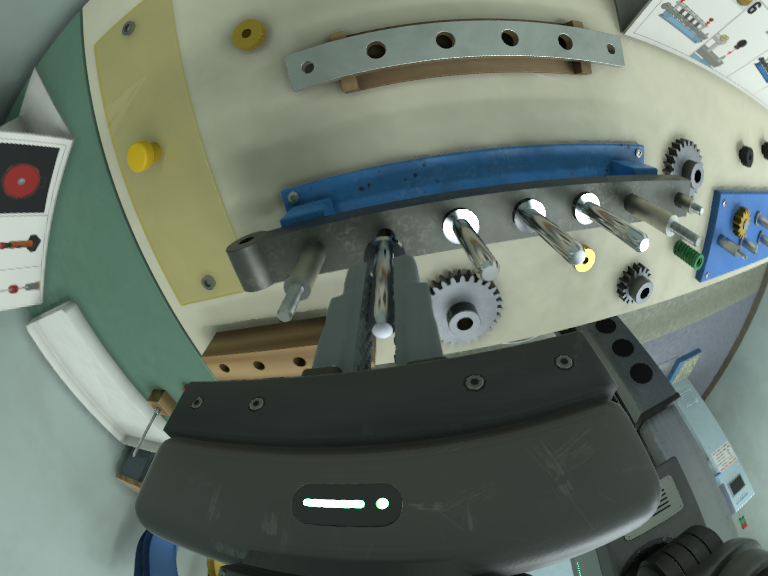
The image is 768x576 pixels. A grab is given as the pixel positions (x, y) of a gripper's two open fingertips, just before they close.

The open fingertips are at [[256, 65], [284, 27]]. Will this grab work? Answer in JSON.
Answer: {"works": false, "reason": "slips"}

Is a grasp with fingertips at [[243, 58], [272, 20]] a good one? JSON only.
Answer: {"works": true}

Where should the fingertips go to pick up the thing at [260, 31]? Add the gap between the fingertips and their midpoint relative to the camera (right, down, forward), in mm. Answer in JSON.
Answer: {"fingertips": [[237, 60], [271, 13]], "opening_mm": 49, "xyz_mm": [-107, -206, 165]}

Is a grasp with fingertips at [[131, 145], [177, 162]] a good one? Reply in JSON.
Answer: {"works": true}

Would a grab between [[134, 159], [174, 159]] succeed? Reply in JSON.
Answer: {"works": true}

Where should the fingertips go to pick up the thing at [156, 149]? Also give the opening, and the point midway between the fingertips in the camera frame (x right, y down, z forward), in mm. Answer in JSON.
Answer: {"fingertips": [[146, 121], [164, 181]], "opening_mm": 67, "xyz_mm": [-223, -133, 207]}

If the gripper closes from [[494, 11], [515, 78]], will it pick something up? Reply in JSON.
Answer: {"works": true}

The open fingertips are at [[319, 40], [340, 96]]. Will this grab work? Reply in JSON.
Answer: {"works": false, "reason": "off_balance"}

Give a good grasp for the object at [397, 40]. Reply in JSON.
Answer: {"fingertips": [[464, 16], [477, 74]]}

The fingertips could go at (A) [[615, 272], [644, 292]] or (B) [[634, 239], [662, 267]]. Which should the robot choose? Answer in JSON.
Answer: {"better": "A", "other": "misses"}

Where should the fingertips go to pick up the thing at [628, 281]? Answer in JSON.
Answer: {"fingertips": [[622, 308], [645, 257]]}

